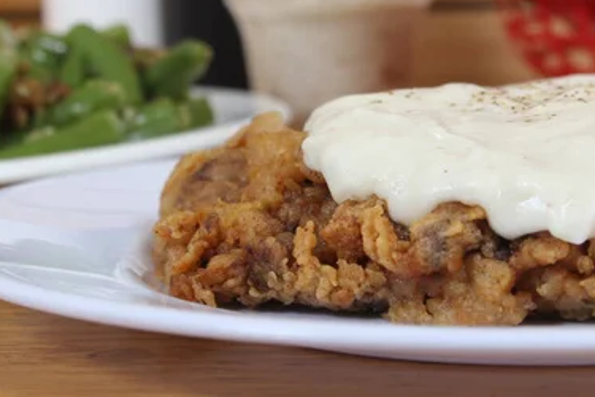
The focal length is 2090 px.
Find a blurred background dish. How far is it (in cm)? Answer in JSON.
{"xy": [327, 29], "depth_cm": 71.8}
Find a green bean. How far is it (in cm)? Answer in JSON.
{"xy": [70, 137], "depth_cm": 59.6}
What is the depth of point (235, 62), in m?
0.812
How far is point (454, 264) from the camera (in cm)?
43.8
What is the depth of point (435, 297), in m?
0.444
